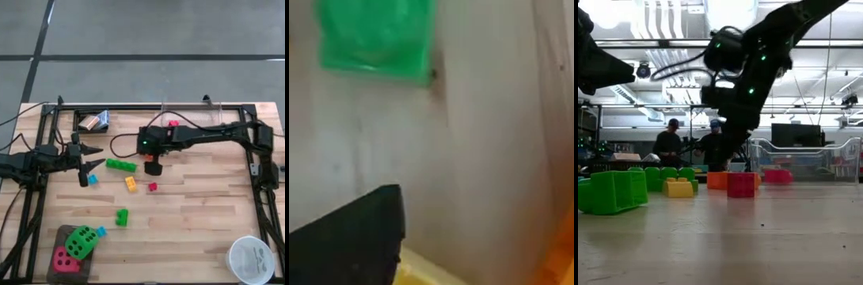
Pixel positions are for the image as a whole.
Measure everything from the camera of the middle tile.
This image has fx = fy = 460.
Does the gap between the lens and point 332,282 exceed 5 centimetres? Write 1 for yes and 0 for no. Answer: 1
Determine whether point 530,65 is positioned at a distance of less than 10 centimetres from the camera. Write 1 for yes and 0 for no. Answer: 0
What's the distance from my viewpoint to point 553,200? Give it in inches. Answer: 6.3 inches
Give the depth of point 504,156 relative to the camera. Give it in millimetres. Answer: 163 millimetres
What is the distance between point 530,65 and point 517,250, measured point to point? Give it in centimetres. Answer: 6.6 centimetres
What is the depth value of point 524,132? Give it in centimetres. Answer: 16.3 centimetres
